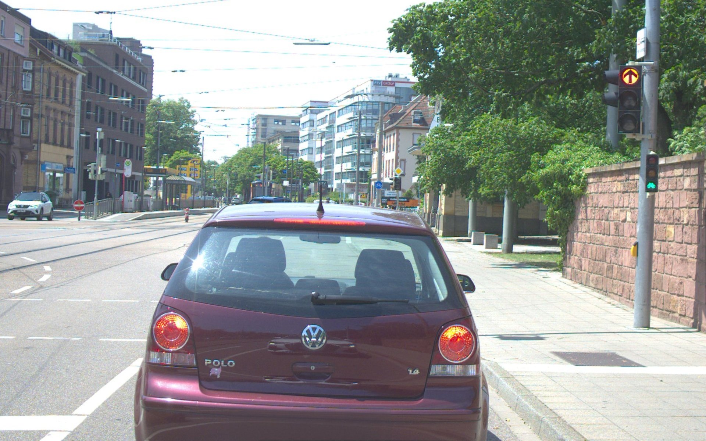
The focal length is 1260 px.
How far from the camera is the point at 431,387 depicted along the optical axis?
5424 mm

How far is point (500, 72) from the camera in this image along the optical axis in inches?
1191

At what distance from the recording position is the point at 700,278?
606 inches

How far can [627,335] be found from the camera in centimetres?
1461

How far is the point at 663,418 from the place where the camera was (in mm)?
8543

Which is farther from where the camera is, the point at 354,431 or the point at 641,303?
the point at 641,303

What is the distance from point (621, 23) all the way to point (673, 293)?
335 inches

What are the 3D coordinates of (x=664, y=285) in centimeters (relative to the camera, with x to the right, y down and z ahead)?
(427, 93, 1713)

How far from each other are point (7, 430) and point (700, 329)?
31.8 ft

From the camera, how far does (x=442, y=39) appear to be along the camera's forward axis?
1125 inches

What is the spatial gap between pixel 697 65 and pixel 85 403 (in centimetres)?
1578

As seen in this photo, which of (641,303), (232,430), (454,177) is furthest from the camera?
(454,177)

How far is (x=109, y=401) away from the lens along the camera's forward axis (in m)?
8.98

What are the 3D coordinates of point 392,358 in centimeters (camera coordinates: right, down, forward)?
(18, 61, 539)

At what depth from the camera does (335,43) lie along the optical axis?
192 feet

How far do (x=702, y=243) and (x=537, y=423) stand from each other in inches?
292

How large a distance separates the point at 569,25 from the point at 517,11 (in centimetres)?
334

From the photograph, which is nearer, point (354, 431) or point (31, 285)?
point (354, 431)

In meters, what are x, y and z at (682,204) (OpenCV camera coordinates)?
(4.31, -0.15, 16.37)

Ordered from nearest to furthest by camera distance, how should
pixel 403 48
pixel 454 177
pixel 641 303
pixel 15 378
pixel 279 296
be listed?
pixel 279 296
pixel 15 378
pixel 641 303
pixel 403 48
pixel 454 177

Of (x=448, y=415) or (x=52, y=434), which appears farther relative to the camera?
(x=52, y=434)

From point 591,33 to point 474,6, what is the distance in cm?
266

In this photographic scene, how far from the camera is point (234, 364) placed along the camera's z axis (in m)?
5.38
